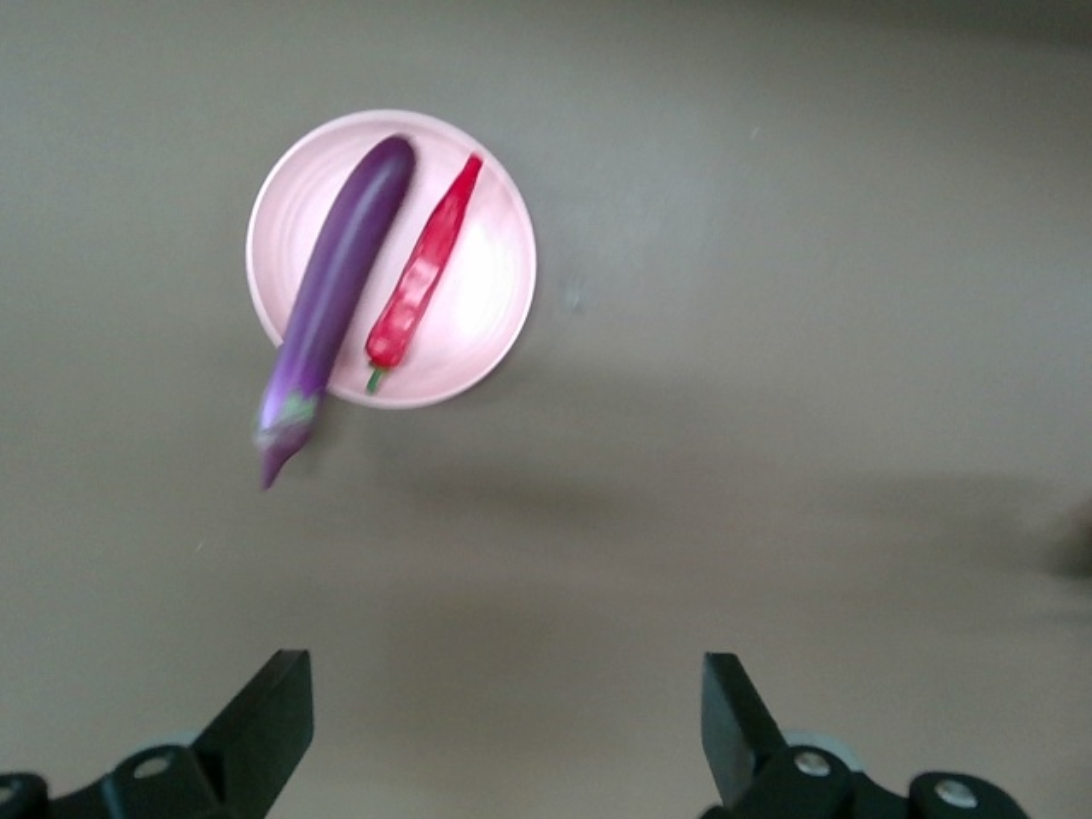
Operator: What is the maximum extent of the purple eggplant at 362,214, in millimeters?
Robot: 234 mm
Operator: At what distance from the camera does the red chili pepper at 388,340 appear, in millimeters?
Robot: 461 mm
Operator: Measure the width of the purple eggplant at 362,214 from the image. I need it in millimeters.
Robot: 37 mm
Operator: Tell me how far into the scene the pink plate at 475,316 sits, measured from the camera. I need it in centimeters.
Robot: 48.2 cm
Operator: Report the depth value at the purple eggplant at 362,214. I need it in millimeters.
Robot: 433 mm
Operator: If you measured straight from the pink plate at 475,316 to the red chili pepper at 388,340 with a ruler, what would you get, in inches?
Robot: 2.6 in
